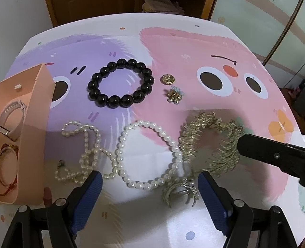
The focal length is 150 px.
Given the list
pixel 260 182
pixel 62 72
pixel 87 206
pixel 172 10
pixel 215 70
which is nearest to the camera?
pixel 87 206

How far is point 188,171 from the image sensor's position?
148 mm

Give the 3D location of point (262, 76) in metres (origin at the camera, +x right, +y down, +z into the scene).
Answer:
(0.267, -0.121, 0.266)

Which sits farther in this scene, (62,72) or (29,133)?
(62,72)

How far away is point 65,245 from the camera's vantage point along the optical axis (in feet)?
0.12

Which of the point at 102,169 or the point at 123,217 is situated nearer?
the point at 123,217

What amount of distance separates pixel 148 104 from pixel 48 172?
0.483 feet

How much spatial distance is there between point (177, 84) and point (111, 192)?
16.5cm

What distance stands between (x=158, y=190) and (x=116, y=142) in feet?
0.22

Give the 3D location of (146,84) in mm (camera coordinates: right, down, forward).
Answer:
(-7, -51, 185)

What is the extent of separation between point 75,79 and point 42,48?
0.19 metres

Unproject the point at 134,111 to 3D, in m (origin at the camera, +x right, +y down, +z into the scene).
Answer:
(-0.022, -0.016, 0.176)

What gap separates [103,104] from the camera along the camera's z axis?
6.69 inches

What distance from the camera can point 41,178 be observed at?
12.0 centimetres

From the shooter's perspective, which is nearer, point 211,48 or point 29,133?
point 29,133

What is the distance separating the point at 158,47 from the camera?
0.25 m

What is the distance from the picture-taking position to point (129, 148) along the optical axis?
0.15 meters

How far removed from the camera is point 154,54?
237 mm

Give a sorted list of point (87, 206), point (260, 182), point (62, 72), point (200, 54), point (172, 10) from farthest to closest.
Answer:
1. point (172, 10)
2. point (200, 54)
3. point (62, 72)
4. point (260, 182)
5. point (87, 206)

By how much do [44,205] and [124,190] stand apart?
9.8cm

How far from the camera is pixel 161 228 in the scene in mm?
117

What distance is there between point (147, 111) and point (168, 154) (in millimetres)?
57

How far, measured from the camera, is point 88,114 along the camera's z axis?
0.552ft
